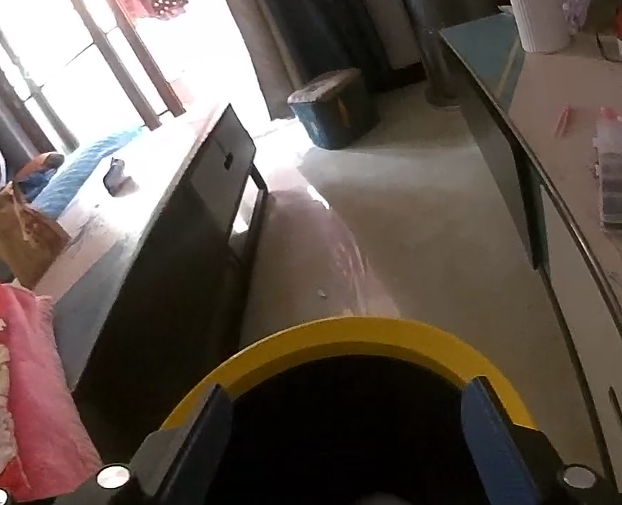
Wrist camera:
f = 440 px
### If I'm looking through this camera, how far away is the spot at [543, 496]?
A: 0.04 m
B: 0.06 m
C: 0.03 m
B

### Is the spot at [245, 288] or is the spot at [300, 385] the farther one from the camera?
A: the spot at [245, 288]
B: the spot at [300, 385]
A

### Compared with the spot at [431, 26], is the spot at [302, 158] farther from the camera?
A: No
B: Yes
B

